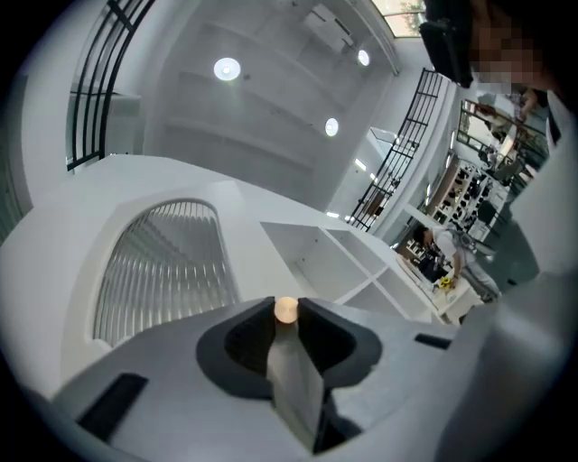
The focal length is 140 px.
additional distance the surface at (294, 257) beyond the surface at (405, 313): 0.34 meters
the surface at (244, 124) z distance from camera: 3.27 meters
the surface at (301, 160) or the surface at (225, 166) in front: the surface at (225, 166)
the surface at (330, 162) camera distance: 5.09 meters
